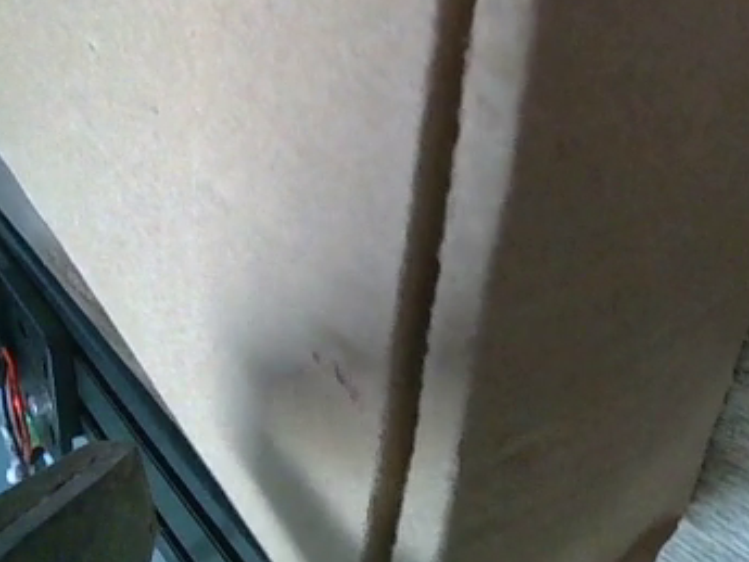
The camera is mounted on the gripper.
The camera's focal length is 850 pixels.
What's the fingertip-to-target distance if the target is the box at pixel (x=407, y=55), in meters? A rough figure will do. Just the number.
0.05
